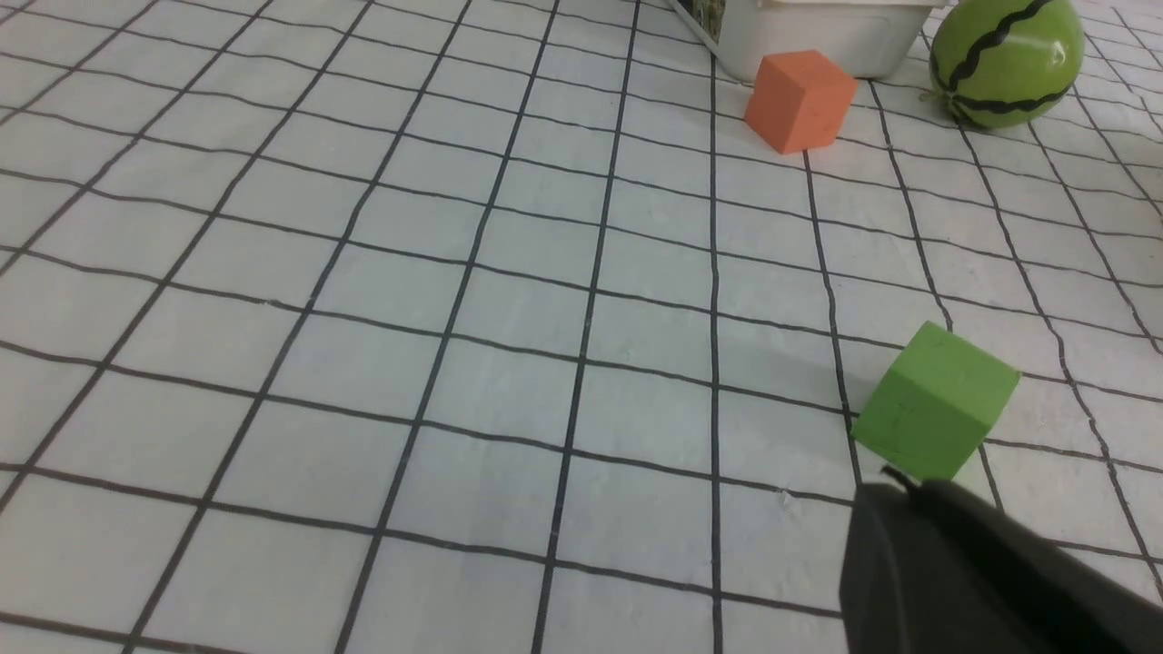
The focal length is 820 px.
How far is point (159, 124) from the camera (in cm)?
33.2
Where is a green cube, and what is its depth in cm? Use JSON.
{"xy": [936, 401], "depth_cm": 25.3}
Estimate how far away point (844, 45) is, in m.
0.442
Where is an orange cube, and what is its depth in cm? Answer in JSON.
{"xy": [800, 101], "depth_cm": 38.0}
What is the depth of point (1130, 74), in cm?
55.7
